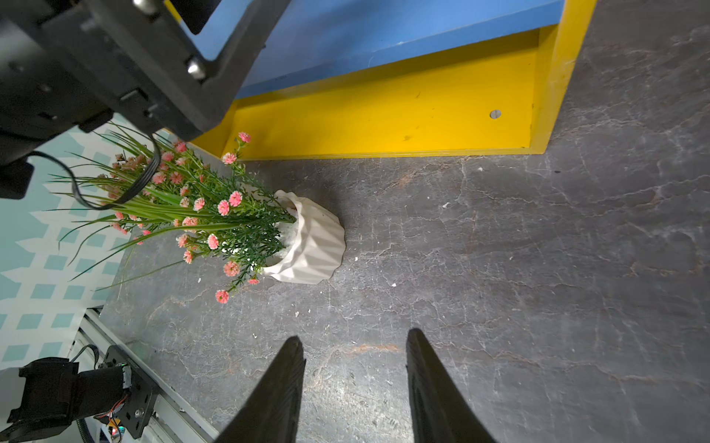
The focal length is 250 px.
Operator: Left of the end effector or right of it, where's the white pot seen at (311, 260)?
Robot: Measured against the claw, the white pot lies left.
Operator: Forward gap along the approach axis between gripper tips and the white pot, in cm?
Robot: The white pot lies ahead of the gripper tips, along the gripper axis, by 14.9 centimetres.
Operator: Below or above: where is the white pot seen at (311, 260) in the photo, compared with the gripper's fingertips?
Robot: The white pot seen at (311, 260) appears above the gripper's fingertips in the photo.
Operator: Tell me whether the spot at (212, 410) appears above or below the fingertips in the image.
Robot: The spot at (212, 410) appears below the fingertips in the image.
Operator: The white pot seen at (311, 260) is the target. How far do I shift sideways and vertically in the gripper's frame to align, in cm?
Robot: To center the white pot seen at (311, 260) on the tool axis, the gripper moves 4.0 centimetres left and 6.8 centimetres down.
